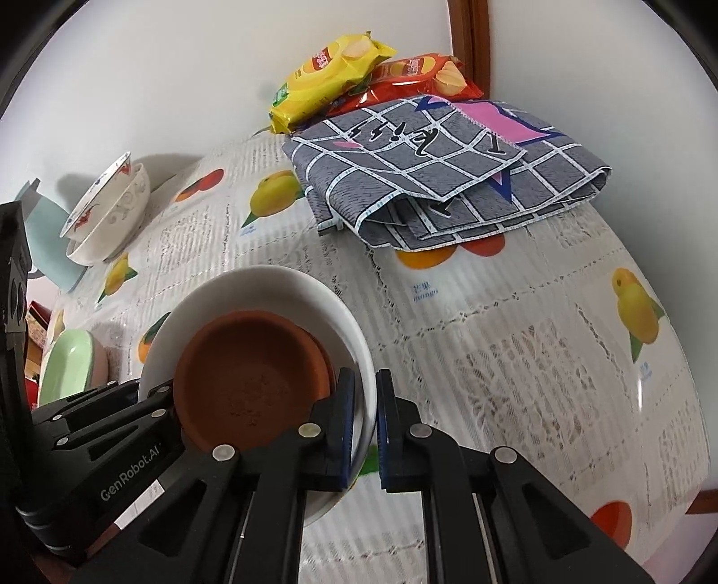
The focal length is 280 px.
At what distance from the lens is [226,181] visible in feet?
0.978

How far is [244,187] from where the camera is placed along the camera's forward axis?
10.96 inches

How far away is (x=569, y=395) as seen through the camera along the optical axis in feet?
0.402

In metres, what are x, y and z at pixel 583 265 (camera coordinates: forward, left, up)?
(0.159, -0.165, 0.031)

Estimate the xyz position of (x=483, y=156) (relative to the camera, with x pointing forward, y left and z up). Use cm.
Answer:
(19.2, -10.0, 12.5)

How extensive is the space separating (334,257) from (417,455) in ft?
0.512

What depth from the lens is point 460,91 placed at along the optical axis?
0.770 feet

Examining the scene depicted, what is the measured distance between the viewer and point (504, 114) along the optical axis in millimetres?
208

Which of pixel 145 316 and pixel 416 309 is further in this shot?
pixel 145 316

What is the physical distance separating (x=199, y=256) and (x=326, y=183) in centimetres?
15.6

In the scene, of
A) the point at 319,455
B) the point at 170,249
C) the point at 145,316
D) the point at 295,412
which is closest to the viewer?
the point at 319,455

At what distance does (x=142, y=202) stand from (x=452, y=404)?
0.454 metres

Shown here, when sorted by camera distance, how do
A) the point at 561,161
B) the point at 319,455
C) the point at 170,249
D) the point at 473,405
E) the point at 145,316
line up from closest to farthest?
the point at 319,455
the point at 473,405
the point at 561,161
the point at 145,316
the point at 170,249

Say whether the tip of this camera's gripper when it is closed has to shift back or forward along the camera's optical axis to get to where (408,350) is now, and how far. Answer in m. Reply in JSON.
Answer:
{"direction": "forward", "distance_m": 0.032}

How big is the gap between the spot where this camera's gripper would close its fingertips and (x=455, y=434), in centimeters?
5.8

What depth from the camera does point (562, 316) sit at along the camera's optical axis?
0.147 metres

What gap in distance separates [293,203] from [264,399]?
19.3 centimetres

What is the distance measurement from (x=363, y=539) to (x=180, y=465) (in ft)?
0.336

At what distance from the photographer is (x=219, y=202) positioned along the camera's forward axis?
27.4 centimetres

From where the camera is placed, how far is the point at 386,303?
17.8 centimetres

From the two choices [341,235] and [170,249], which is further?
[170,249]

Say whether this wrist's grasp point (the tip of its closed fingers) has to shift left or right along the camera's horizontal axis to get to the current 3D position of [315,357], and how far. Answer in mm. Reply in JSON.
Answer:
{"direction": "left", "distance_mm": 23}

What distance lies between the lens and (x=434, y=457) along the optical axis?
0.066 m

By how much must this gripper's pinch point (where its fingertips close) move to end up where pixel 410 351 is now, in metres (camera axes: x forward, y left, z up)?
(0.031, -0.026, 0.010)

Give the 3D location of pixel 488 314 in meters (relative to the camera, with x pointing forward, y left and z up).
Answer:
(0.161, -0.077, -0.005)

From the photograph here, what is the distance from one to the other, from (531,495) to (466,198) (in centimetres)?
18.9

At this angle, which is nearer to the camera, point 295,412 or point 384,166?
point 295,412
